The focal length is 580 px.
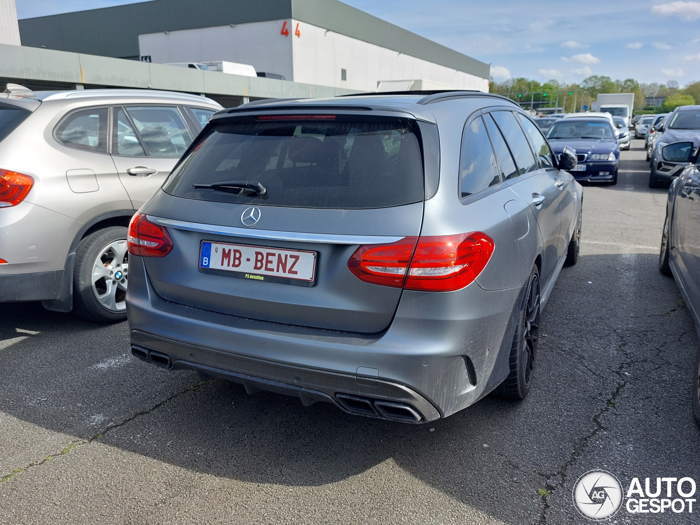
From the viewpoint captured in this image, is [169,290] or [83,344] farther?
[83,344]

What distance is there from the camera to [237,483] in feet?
8.39

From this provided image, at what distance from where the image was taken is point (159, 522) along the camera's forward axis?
7.56 ft

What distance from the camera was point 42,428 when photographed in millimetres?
3012

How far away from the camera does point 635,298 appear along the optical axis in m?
5.12

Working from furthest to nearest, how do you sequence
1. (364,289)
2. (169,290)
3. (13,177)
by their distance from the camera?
(13,177)
(169,290)
(364,289)

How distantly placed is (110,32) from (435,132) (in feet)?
187

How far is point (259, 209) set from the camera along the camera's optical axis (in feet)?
8.25

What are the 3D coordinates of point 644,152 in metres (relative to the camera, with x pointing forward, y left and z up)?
(25.88, -13.23, 4.93)

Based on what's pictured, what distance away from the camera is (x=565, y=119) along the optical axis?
49.0ft

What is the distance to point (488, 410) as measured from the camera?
319 cm

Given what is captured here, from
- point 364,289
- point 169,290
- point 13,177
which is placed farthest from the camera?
point 13,177

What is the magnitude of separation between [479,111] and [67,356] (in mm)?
3107

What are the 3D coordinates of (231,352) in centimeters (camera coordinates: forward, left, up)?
(249, 51, -39)

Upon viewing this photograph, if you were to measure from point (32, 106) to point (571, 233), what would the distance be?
458cm

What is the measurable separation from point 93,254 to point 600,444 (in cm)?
355

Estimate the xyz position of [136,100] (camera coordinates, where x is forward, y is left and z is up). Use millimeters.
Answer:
(4840, 1794, 1364)

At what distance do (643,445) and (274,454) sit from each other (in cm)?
180

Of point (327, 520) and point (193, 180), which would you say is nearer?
point (327, 520)

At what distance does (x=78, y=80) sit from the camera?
2039 cm

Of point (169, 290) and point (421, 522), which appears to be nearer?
point (421, 522)

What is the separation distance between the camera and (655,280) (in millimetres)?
5672

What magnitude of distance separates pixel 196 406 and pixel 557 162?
3.79 metres
